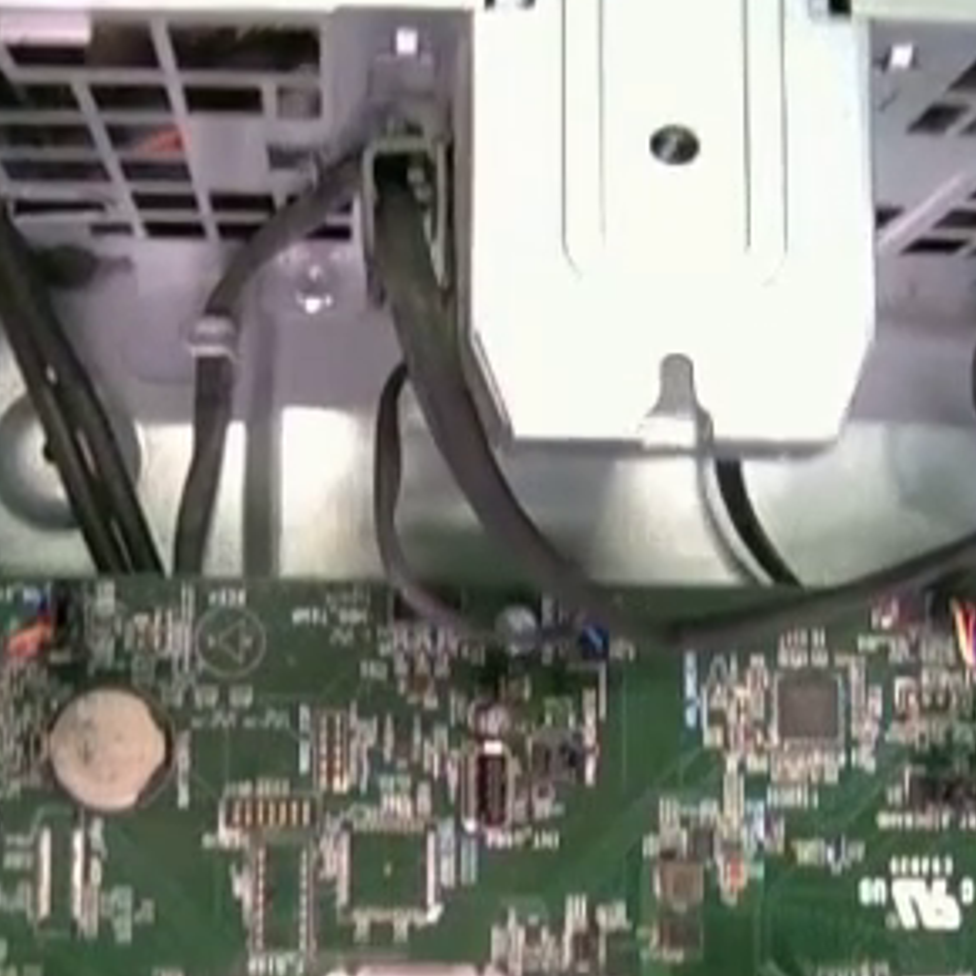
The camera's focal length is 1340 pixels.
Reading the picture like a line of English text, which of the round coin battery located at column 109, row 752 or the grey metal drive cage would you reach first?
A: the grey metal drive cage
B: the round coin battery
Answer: B
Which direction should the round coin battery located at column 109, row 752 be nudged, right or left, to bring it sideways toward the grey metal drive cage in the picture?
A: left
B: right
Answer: B
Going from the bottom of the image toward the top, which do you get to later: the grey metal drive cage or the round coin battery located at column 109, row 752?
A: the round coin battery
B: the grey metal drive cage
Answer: B
